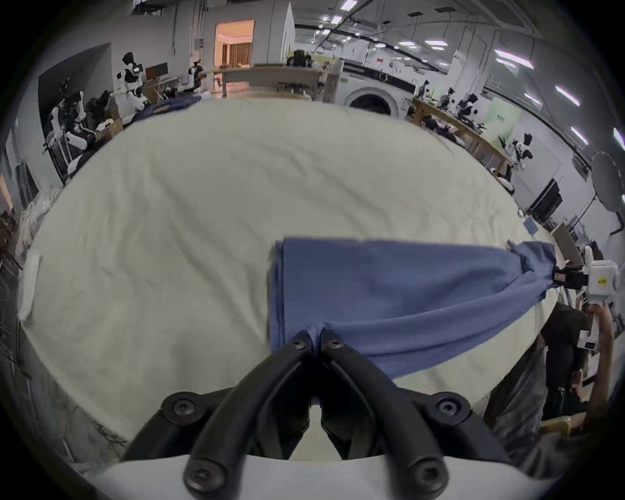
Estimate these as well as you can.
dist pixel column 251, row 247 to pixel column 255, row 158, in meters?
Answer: ~0.190 meters.
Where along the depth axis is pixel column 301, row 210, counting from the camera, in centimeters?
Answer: ~22.5 centimeters.
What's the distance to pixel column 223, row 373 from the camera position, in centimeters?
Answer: ~11.6 centimeters.
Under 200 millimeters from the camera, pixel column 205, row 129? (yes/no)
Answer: No.
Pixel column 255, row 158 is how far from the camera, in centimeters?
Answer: ~28.3 centimeters.
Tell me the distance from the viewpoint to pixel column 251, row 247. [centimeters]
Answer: ~18.1 centimeters.
